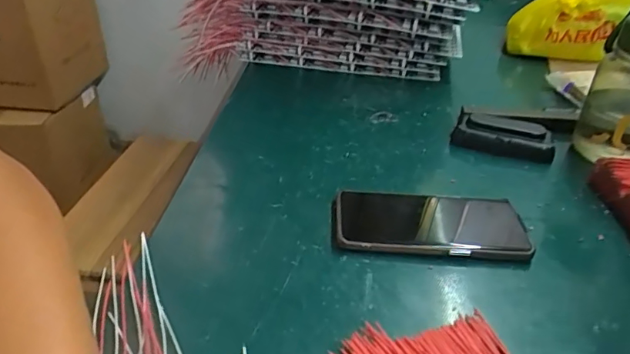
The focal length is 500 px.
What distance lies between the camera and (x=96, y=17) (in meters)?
1.43

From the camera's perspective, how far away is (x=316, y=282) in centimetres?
38.3

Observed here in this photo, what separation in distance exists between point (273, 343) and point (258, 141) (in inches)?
10.29

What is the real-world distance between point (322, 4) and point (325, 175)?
28.2 centimetres

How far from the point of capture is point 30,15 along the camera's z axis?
4.170 ft

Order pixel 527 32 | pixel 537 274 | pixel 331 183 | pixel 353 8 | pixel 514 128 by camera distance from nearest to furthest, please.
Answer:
pixel 537 274
pixel 331 183
pixel 514 128
pixel 353 8
pixel 527 32

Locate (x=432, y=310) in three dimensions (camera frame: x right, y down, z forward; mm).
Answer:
(86, 98, 366)

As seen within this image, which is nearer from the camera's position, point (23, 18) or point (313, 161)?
point (313, 161)

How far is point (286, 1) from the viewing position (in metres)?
0.68

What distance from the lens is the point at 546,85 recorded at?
654 mm

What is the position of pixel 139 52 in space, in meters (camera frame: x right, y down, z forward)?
(-0.534, -0.377, 1.520)

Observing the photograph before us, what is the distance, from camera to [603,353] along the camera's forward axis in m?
0.34

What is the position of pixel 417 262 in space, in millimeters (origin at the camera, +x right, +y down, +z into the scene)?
(83, 70, 406)

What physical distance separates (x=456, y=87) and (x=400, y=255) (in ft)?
1.14

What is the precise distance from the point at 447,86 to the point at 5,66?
3.789 ft

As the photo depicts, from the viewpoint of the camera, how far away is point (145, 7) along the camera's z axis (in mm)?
1377

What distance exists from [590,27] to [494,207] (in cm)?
42.1

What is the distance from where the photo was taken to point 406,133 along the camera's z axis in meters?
0.58

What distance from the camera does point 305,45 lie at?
2.347 ft

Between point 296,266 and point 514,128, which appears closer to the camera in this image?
point 296,266

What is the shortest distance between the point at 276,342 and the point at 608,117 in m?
0.44

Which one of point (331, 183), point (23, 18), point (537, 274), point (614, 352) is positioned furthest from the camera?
point (23, 18)

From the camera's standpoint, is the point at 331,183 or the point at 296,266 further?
the point at 331,183
